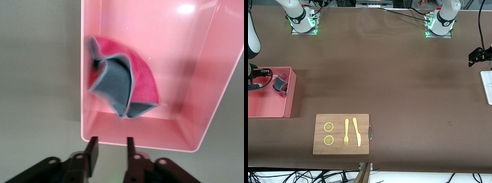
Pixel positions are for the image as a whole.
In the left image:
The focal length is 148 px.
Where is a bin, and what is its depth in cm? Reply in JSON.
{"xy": [213, 76], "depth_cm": 26.0}
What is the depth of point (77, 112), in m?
0.380
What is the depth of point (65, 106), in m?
0.373
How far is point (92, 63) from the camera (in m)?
0.277
